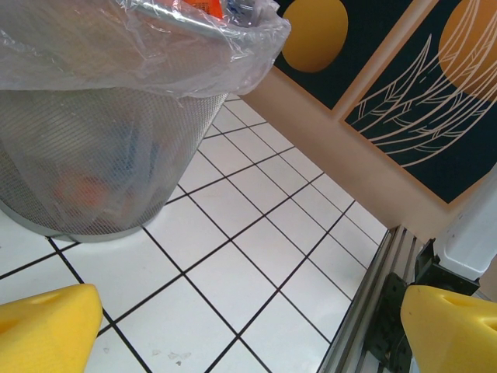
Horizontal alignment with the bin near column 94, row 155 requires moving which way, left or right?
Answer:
left
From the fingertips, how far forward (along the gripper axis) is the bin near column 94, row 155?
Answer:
17.8 cm
